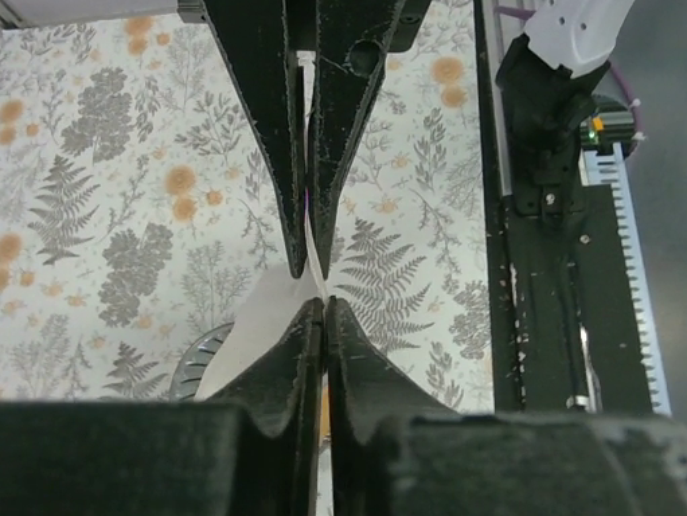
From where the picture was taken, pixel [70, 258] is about 25 inches away.
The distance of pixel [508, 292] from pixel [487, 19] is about 14 inches.
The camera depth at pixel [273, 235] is 24 inches.
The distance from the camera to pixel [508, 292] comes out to 22 inches.
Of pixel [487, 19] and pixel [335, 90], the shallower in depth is pixel [335, 90].
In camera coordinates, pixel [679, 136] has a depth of 22 inches.
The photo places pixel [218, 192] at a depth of 25 inches.
